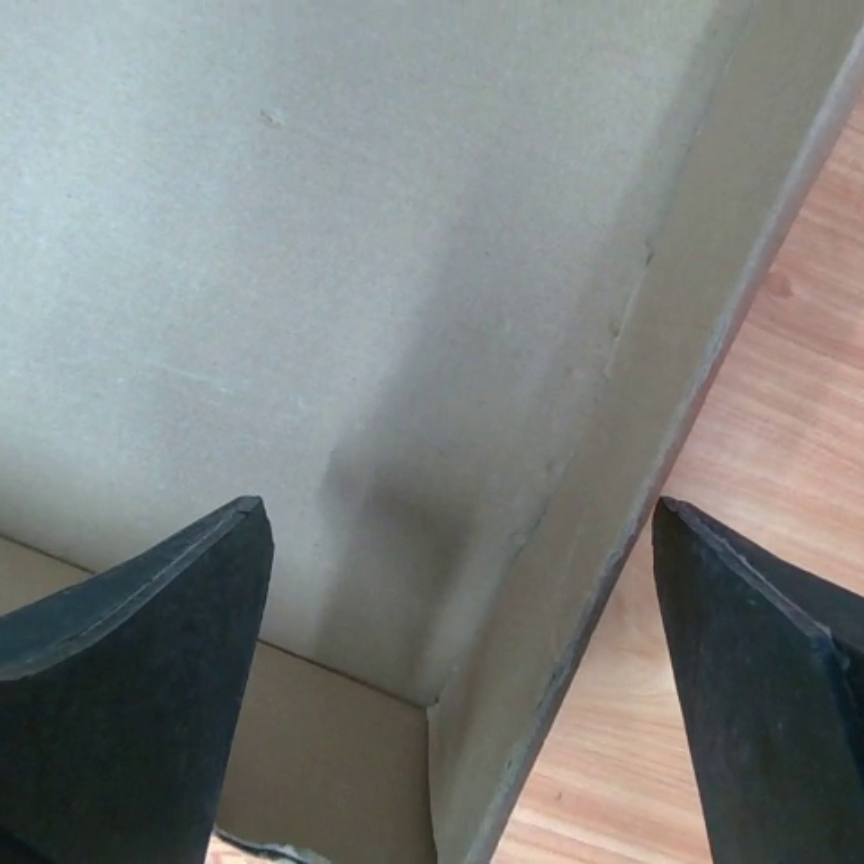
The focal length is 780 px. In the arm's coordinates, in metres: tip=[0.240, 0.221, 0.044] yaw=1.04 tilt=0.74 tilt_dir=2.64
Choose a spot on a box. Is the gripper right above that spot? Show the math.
Box: pixel (164, 256)
Spot straight below the gripper: (440, 485)
Gap right in the image: about -0.062 m
Gap up in the image: about 0.053 m
Image right, in the arm's axes = (cos(yaw), sin(yaw)) = (cos(1.04), sin(1.04)) = (0.506, 0.862)
Image up, in the arm's axes = (-sin(yaw), cos(yaw)) = (-0.862, 0.506)
Move = gap right * image right + gap up * image up = -0.062 * (0.506, 0.862) + 0.053 * (-0.862, 0.506) = (-0.077, -0.027) m
Target = tip + move = (0.240, 0.221) + (-0.077, -0.027) = (0.163, 0.194) m
Distance to move = sqrt((-0.077)^2 + (-0.027)^2) = 0.082 m
Lined up (within 0.02 m)? 0.082 >= 0.02, so no
